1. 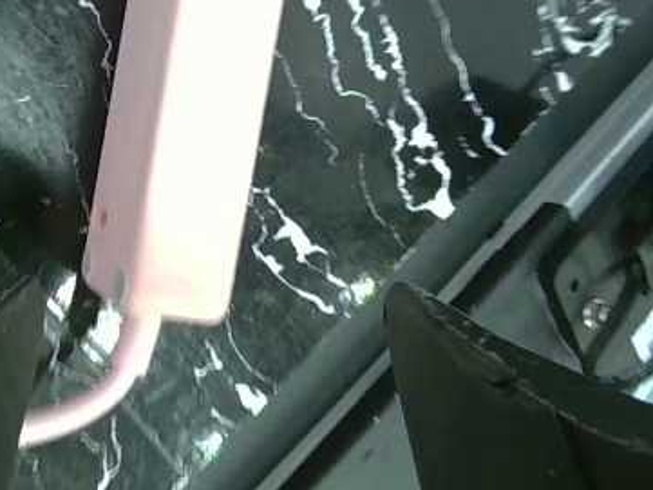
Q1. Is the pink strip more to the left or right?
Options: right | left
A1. left

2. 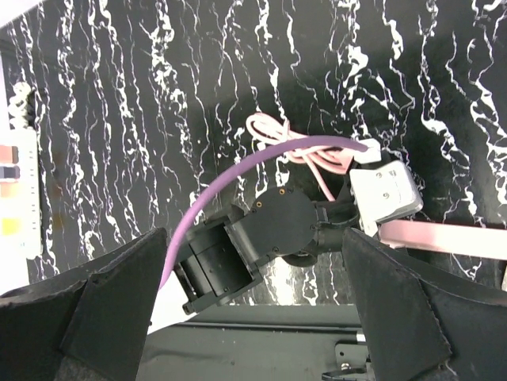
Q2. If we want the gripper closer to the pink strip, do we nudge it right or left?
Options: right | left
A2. right

